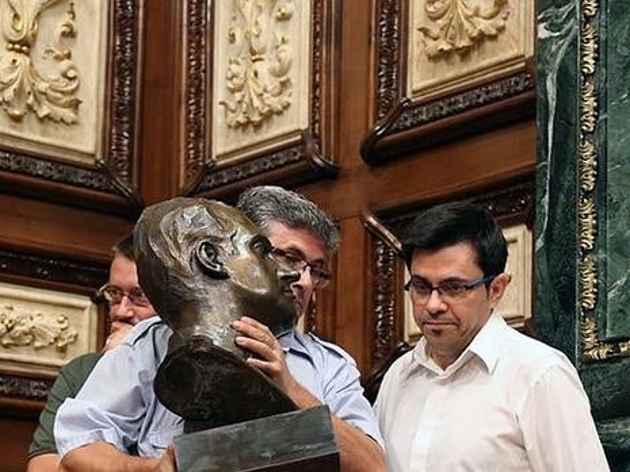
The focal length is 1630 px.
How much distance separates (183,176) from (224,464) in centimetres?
306

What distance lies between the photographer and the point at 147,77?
5.33m

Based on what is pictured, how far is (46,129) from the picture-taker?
5.14 meters

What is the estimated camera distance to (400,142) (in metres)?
4.50

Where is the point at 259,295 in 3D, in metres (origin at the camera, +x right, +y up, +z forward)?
(-0.08, -0.08, 2.29)

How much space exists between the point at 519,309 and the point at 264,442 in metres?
1.92

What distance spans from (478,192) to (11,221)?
1.56m

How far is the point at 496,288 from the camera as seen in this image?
3.02m

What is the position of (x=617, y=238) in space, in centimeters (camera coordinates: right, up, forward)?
(64, -1, 345)

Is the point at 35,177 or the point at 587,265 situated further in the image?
the point at 35,177

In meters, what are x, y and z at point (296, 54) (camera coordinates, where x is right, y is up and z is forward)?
(-0.06, 0.55, 4.93)

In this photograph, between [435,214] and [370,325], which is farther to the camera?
[370,325]

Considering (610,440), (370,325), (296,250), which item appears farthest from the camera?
(370,325)

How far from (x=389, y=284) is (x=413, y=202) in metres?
0.25

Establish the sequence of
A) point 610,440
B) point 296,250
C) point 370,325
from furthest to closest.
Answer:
point 370,325, point 610,440, point 296,250

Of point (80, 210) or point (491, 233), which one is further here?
point (80, 210)

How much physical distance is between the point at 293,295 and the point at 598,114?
4.42 feet

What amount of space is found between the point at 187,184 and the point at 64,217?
40 centimetres

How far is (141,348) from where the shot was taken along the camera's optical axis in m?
2.39

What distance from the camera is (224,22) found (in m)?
5.22

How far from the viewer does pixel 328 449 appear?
220cm

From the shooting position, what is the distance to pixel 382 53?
4606 mm

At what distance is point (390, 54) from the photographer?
15.1 feet
